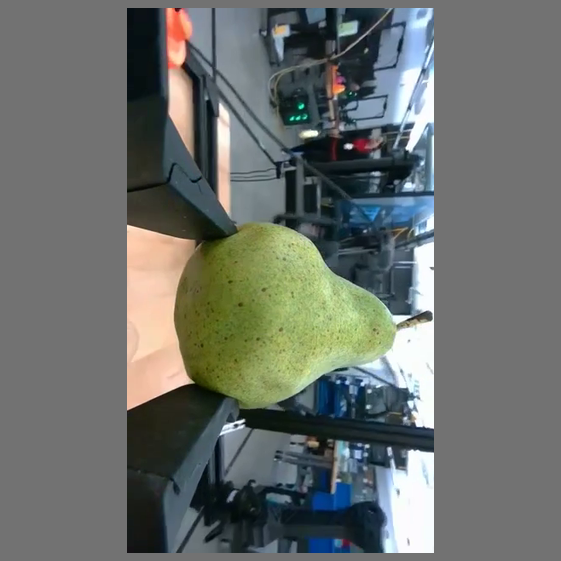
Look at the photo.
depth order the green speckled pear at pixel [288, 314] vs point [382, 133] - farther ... Point [382, 133].
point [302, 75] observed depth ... 12 ft.
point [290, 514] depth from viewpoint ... 2 ft.
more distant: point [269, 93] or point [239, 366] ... Point [269, 93].
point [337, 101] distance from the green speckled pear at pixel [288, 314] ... 16 ft.
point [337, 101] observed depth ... 14 ft.
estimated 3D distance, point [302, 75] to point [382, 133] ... 6 ft.
